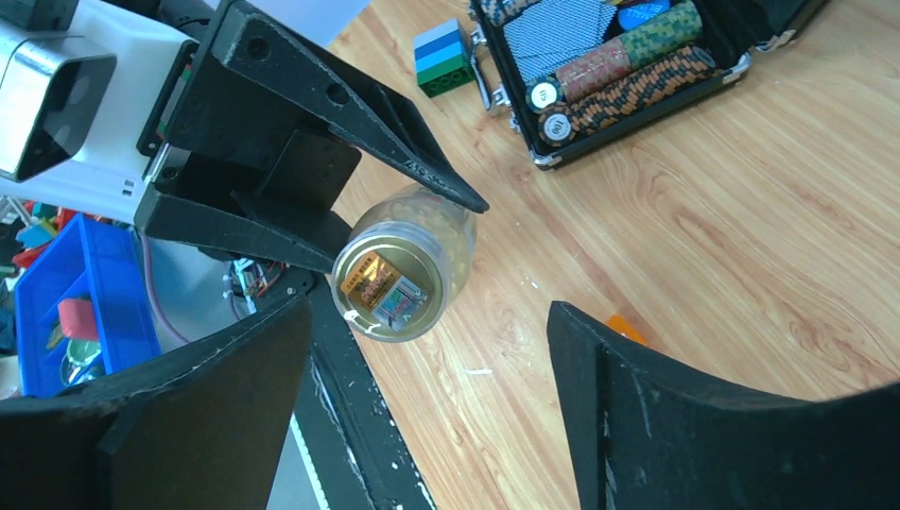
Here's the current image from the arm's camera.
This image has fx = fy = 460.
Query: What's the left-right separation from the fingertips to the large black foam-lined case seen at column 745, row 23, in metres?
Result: right: 0.268
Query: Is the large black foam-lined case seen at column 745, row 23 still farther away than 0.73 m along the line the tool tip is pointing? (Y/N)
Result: N
